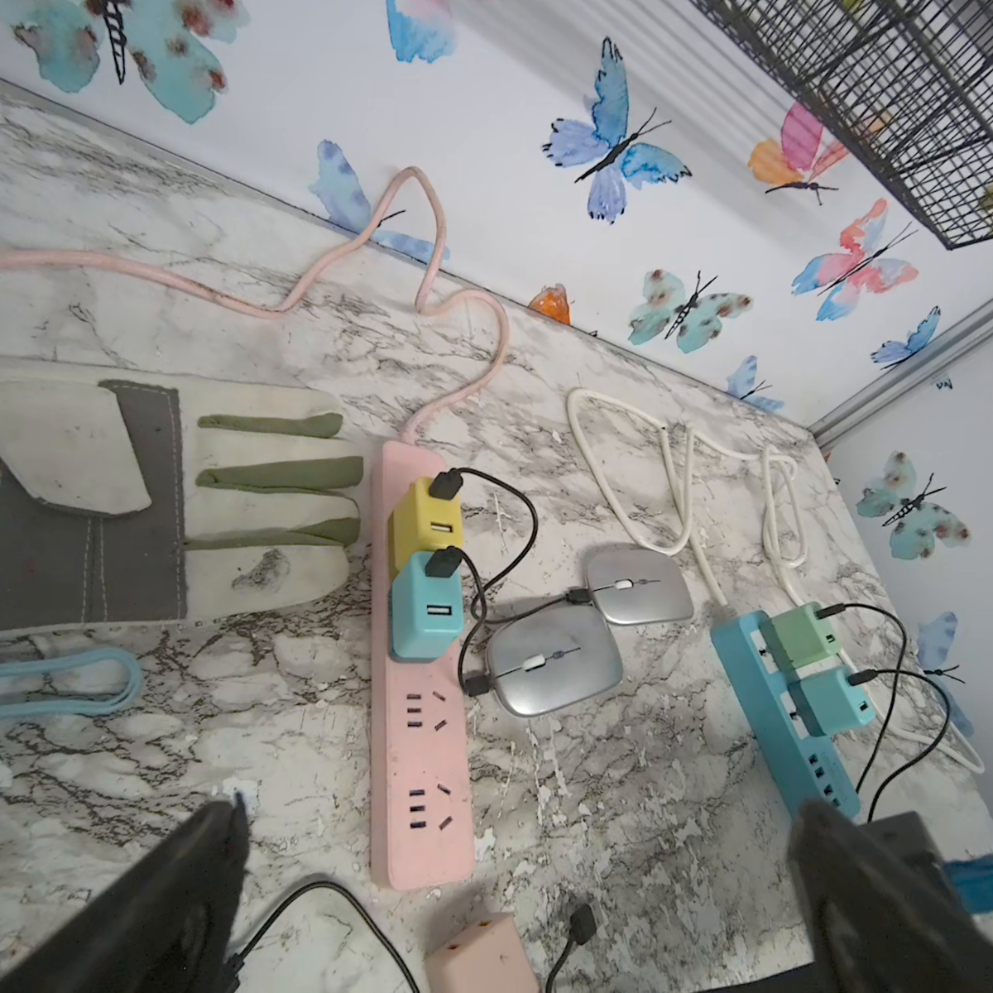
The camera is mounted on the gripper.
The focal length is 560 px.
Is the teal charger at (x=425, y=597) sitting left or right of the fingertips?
left

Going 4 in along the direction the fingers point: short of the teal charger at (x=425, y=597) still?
yes

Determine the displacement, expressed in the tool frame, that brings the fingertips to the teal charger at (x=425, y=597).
1.5 in to the left / 2.7 in down / 6.1 in forward

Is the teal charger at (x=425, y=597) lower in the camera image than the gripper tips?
no

